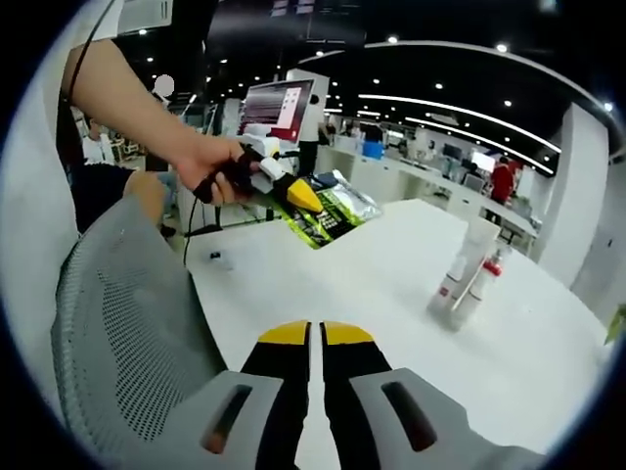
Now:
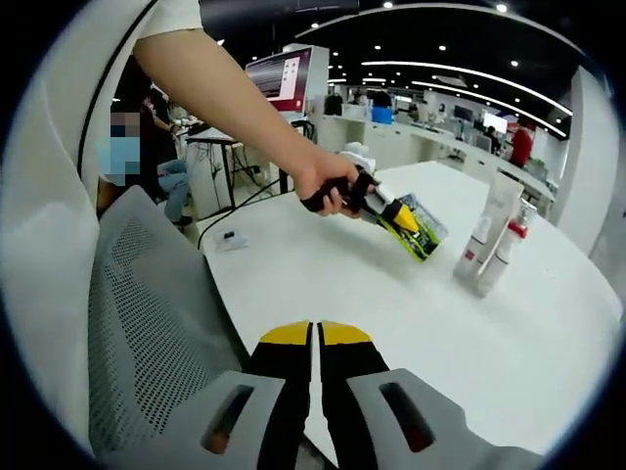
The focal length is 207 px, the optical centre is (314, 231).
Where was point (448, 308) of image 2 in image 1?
[421, 340]
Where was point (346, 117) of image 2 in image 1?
[337, 148]
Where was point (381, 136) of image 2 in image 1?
[370, 171]
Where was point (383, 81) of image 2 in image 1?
[378, 115]
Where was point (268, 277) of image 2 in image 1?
[250, 300]
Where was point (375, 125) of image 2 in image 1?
[364, 159]
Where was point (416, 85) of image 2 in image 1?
[409, 121]
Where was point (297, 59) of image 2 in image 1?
[299, 89]
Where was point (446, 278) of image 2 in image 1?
[420, 312]
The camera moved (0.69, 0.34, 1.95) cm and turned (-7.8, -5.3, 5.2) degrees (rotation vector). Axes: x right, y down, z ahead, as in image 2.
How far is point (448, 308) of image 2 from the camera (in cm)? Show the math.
Match in image 1: (421, 340)
Lens distortion: too large to triangulate
Depth: about 24.8 cm
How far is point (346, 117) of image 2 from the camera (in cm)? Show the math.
Match in image 1: (337, 148)
Lens distortion: too large to triangulate
Depth: about 313.9 cm
